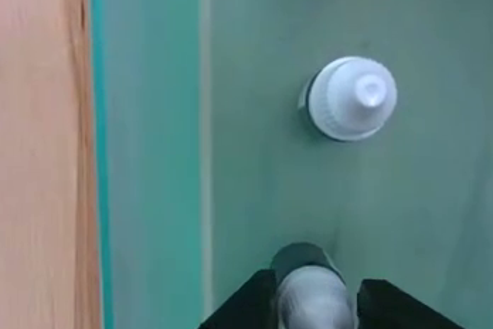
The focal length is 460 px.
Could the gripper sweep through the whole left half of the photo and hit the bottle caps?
no
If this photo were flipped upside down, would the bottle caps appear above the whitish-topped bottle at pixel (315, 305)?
no
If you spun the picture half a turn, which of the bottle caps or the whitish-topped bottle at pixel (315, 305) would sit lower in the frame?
the bottle caps
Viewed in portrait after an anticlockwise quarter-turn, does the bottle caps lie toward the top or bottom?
top
